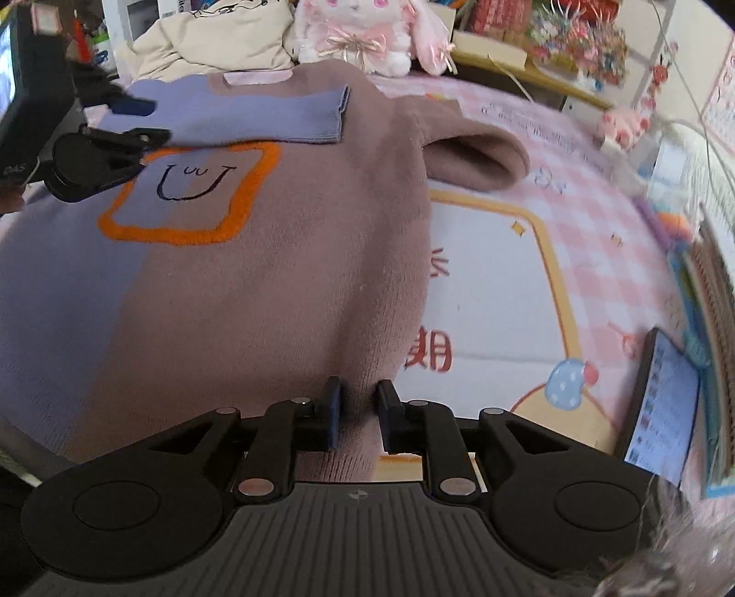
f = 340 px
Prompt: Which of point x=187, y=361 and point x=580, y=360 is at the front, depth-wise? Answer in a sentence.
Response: That would be point x=187, y=361.

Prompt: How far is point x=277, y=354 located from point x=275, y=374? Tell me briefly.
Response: About 1.0cm, straight-line.

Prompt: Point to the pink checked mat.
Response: x=596, y=221

